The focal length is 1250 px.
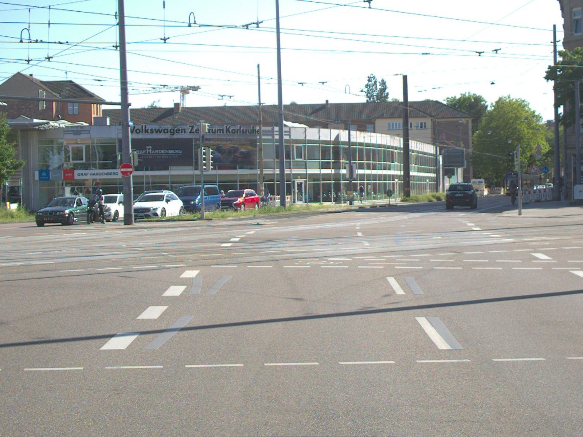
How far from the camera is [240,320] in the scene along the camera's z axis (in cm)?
1501

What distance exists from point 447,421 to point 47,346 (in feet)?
18.4

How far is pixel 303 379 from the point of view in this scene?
1041 centimetres

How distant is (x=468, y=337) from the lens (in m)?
13.5

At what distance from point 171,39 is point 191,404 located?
25254 mm

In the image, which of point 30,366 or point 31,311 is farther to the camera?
point 31,311

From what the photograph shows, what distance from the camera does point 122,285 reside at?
1937cm

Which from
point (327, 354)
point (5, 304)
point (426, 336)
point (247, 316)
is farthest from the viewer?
point (5, 304)

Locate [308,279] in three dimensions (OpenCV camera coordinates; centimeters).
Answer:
(28, 101, 2056)

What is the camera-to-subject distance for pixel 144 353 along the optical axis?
39.8 feet

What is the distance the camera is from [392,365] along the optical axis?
11.2 metres

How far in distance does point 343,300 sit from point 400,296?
0.95m

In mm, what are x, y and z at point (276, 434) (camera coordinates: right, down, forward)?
(-94, 1365, 7919)

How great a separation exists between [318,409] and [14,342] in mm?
5120

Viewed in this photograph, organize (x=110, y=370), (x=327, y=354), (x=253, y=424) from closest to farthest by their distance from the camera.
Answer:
(x=253, y=424) → (x=110, y=370) → (x=327, y=354)

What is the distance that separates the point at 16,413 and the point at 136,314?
7132 millimetres

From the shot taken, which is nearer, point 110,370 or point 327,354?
point 110,370

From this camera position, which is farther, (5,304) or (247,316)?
(5,304)

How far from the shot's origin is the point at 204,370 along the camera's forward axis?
1101cm

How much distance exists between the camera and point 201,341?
1304 cm

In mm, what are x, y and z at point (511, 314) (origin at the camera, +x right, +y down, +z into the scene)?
(2769, 1197, 15724)

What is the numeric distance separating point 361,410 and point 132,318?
6981 mm

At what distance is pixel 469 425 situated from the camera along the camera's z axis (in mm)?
8348
